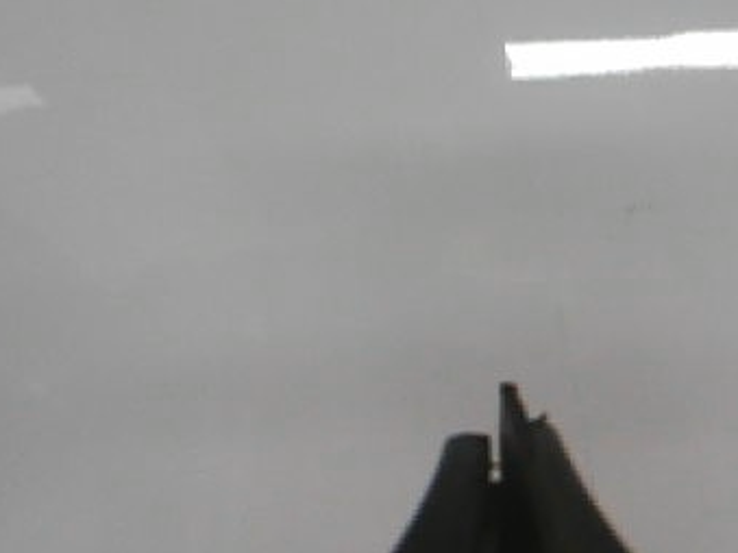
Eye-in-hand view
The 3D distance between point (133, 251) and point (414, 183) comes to 10.2 centimeters.
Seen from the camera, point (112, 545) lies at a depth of 40.4 centimeters.
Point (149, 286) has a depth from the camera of 38.5 centimeters.
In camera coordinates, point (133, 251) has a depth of 38.4 centimeters.
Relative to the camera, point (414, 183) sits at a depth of 35.5 centimeters.
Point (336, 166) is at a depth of 36.1 centimeters.
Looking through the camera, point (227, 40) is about 36.4 centimeters away.
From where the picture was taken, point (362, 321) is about 36.8 centimeters away.
